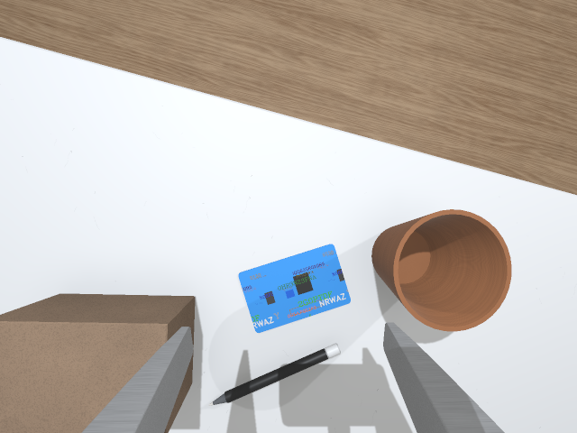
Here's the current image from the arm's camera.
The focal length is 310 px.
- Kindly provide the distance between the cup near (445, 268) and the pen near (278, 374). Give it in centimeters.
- 16.2 centimeters.
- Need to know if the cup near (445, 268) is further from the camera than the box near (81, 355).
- Yes.
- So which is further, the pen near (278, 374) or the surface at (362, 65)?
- The surface at (362, 65).
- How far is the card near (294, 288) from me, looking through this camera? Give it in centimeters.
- 26.3 centimeters.
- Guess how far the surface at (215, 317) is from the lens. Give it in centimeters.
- 26.0 centimeters.
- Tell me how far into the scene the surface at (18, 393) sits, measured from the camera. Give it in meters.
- 0.185 meters.
